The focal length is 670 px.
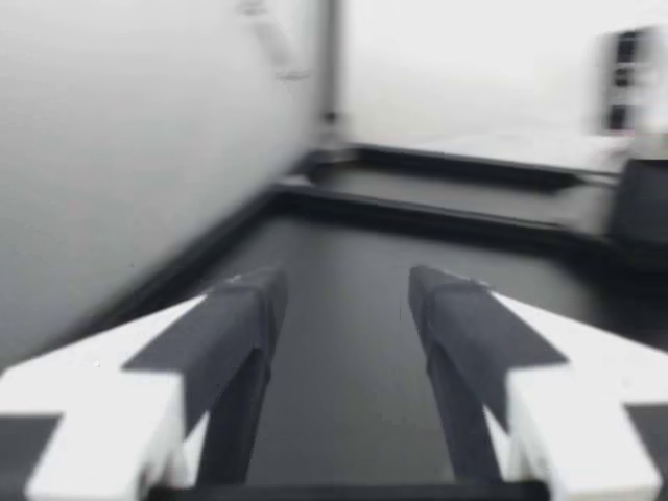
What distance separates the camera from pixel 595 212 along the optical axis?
0.677 meters

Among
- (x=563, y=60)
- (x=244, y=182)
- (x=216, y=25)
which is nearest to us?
(x=216, y=25)

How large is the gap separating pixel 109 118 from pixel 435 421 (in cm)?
31.9

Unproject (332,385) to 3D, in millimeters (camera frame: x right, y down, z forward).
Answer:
(-16, 97, 467)

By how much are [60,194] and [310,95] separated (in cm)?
42.0

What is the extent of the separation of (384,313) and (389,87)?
1.478 feet

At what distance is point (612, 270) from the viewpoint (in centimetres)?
60.8

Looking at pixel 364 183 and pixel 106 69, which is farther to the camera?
pixel 364 183

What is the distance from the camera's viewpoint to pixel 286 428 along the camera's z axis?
1.408 ft

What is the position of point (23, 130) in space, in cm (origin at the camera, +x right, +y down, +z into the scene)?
(-21.1, -7.4, 42.3)

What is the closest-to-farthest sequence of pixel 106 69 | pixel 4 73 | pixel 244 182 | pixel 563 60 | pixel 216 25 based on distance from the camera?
pixel 4 73
pixel 106 69
pixel 216 25
pixel 244 182
pixel 563 60

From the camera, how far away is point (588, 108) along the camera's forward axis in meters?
0.931

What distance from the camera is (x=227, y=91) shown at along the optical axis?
638 mm

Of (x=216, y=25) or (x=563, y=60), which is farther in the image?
(x=563, y=60)

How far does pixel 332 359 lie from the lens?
0.494 metres

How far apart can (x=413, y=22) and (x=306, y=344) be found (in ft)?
1.726

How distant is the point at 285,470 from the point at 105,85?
0.978 ft

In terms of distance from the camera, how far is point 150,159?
0.552m

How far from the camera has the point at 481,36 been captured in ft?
2.881

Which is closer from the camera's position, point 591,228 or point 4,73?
point 4,73

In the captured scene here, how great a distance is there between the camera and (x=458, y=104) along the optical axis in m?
0.921

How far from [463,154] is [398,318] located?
1.189 ft

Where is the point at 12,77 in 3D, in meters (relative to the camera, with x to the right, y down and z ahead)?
(-0.208, -0.103, 0.404)
